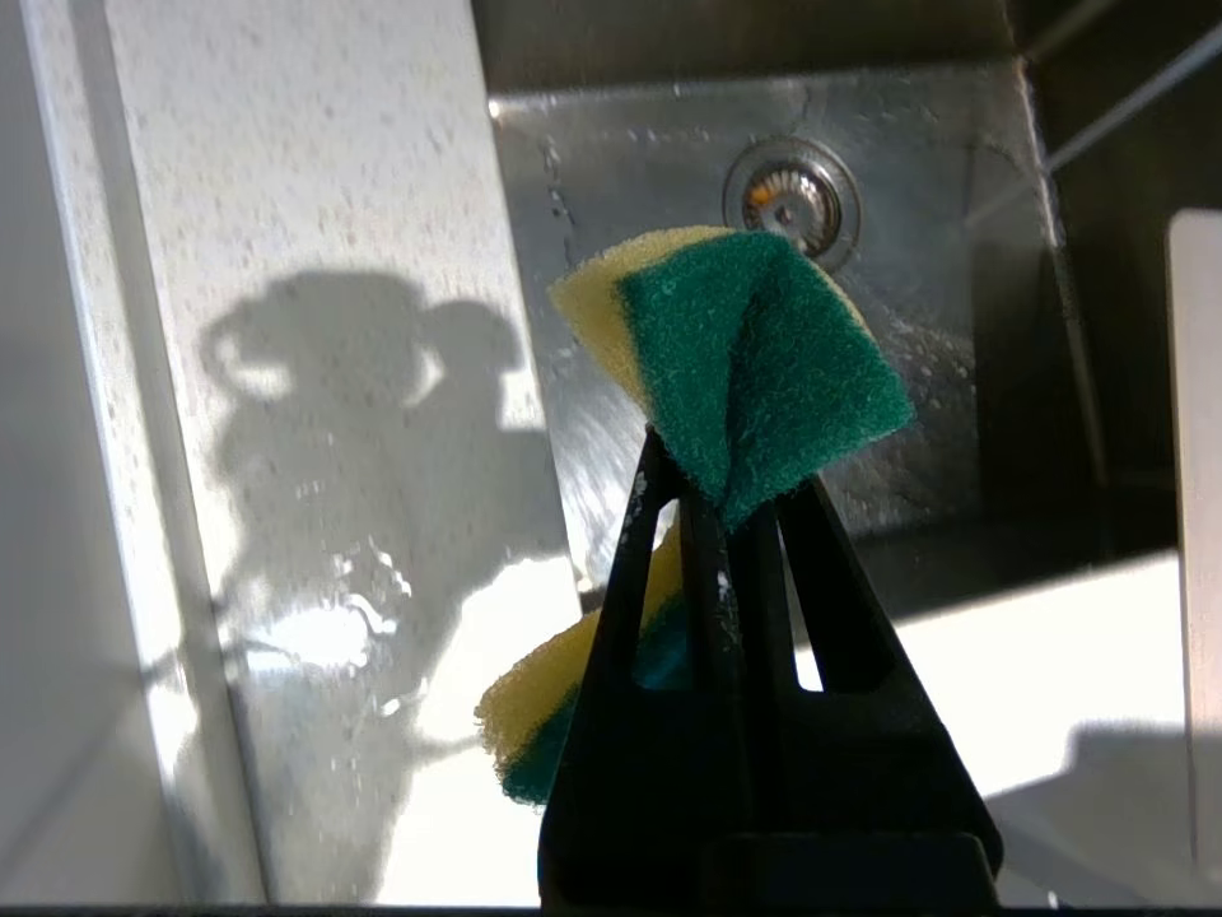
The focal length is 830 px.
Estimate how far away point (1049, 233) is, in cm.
69.7
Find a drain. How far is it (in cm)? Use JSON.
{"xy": [789, 189], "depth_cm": 65.2}
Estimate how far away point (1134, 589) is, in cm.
44.9
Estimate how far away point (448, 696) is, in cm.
36.1
